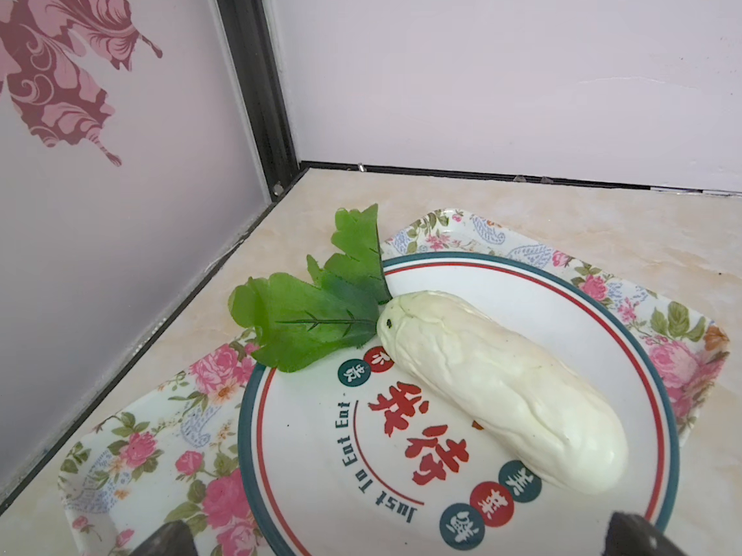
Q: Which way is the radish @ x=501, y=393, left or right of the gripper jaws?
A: Right.
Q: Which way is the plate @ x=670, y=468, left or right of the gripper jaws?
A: Right.
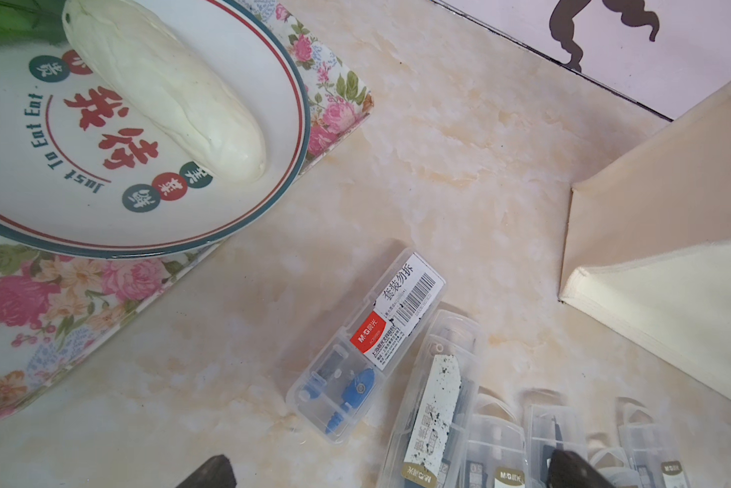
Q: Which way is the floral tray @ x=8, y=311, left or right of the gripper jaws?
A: Left.
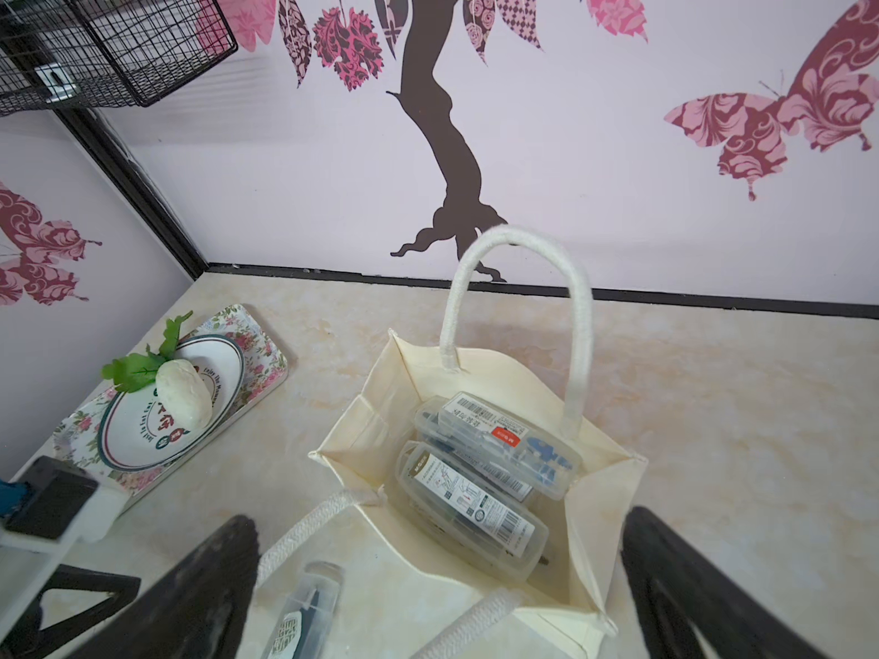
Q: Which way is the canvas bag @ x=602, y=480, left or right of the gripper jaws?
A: Right.
